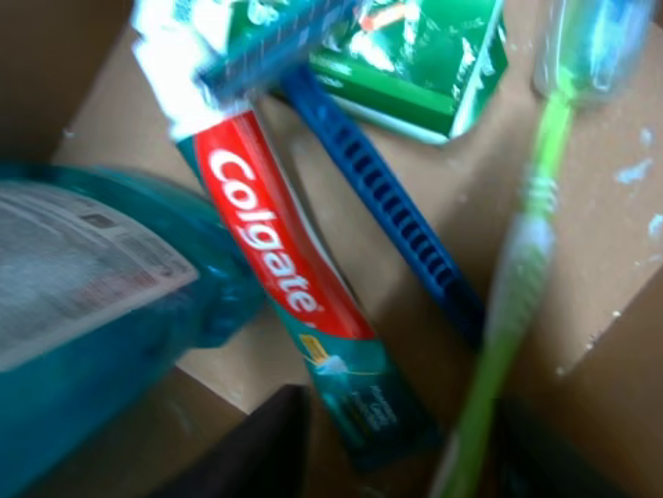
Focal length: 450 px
- TCP to the red Colgate toothpaste tube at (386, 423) along tool axis: 27 millimeters
- gripper aim correction toward the red Colgate toothpaste tube: left by 3 millimeters, down by 33 millimeters
- the blue mouthwash bottle horizontal side vs hand: left
- Own-frame vertical fingertip shift toward the blue mouthwash bottle: up
